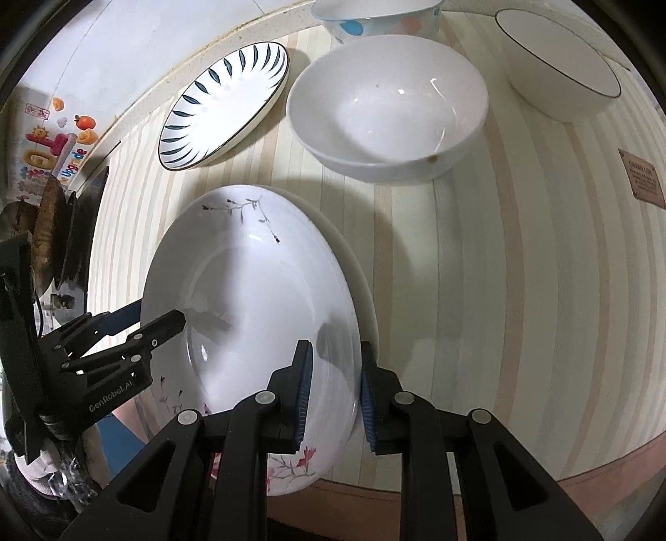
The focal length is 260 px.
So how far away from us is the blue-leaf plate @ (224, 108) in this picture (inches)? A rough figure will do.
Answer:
The camera is 8 inches from the blue-leaf plate @ (224, 108).
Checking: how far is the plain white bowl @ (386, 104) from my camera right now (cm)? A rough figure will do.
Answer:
It's roughly 16 centimetres from the lens.
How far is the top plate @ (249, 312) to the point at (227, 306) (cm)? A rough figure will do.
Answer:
Roughly 2 centimetres in a straight line.
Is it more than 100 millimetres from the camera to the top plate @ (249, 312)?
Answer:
Yes
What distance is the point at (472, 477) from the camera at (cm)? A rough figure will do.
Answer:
It's roughly 4 centimetres from the lens.
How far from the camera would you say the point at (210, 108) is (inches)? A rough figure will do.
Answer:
It's roughly 9 inches from the lens.
